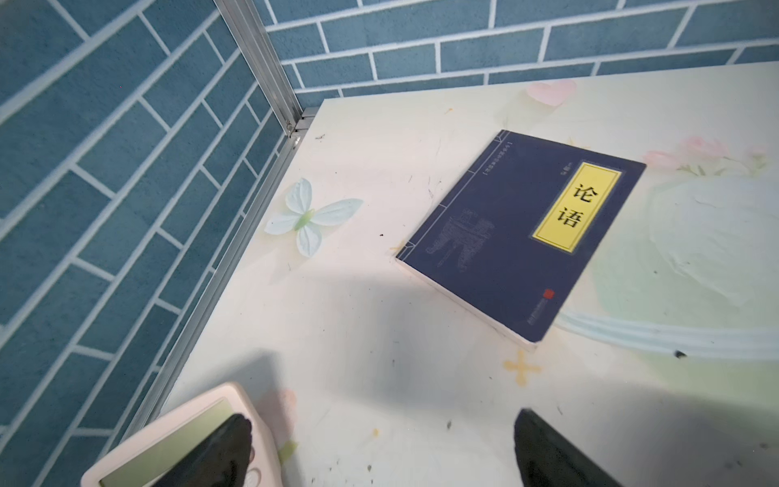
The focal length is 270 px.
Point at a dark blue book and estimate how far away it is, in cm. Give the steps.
Pixel: (504, 246)
Edge pixels: (463, 175), (589, 259)
Size in pixels = sqrt((589 - 463)^2 + (259 - 175)^2) = 151 px
Actual size ≈ 12.8 cm
Depth = focal length * actual size / size in pixels = 270 * 12.8 / 151 = 22.9 cm
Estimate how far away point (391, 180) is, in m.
0.31
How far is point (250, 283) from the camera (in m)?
0.28
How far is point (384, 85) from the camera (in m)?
0.41
